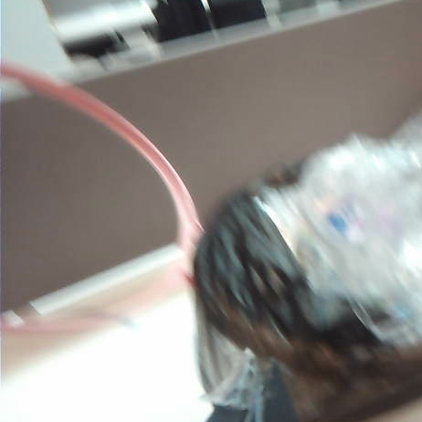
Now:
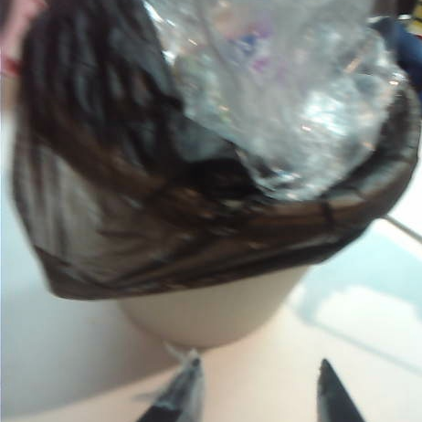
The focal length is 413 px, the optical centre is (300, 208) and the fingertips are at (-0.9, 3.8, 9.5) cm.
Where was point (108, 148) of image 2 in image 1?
[260, 329]
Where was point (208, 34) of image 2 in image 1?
[314, 223]
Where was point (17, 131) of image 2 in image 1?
[198, 327]
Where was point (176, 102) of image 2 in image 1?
[302, 283]
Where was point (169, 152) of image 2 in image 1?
[304, 324]
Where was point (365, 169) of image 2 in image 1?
out of view
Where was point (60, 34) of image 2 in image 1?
[216, 251]
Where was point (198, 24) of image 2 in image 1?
[305, 218]
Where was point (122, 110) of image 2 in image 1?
[265, 297]
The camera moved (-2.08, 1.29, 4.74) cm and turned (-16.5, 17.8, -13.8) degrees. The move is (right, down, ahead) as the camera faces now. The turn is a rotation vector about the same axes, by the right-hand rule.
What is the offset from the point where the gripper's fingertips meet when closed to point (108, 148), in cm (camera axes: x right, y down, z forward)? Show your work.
Same point in image 1: (260, 329)
Lens distortion: small
With the camera's turn undone = (260, 329) rotated by (16.5, -17.8, 13.8) degrees = (111, 182)
Shift in y = 182 - 148 = 34 px
Pixels from centre = 182 - 208 = -26 px
Depth = (focal length * move down - pixels from centre * move ahead) / shift = (413 * 1.29 - (-26) * 4.74) / 34 = (532.77 - (-123.24)) / 34 = 656.01 / 34 = 19.3 cm
Right of the camera = (x - centre x) * depth / focal length = (108 - 300) * 19.3 / 413 = -9.0 cm
Down from the camera = (y - centre y) * depth / focal length = (148 - 208) * 19.3 / 413 = -2.8 cm
From the fingertips = (right, down, depth) - fingertips = (-9.0, -2.8, 19.3) - (-0.9, 3.8, 9.5) = (-8.1, -6.6, 9.8) cm
Between the fingers? no
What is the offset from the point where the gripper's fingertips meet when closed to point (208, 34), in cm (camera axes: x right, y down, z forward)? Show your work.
Same point in image 1: (314, 223)
Lens distortion: small
With the camera's turn undone = (314, 223) rotated by (16.5, -17.8, 13.8) degrees = (192, 87)
Shift in y = 87 - 34 = 53 px
Pixels from centre = 87 - 208 = -121 px
Depth = (focal length * move down - pixels from centre * move ahead) / shift = (413 * 1.29 - (-121) * 4.74) / 53 = (532.77 - (-573.54)) / 53 = 1106.31 / 53 = 20.9 cm
Right of the camera = (x - centre x) * depth / focal length = (208 - 300) * 20.9 / 413 = -4.7 cm
Down from the camera = (y - centre y) * depth / focal length = (34 - 208) * 20.9 / 413 = -8.8 cm
From the fingertips = (right, down, depth) - fingertips = (-4.7, -8.8, 20.9) - (-0.9, 3.8, 9.5) = (-3.8, -12.6, 11.4) cm
Between the fingers? no
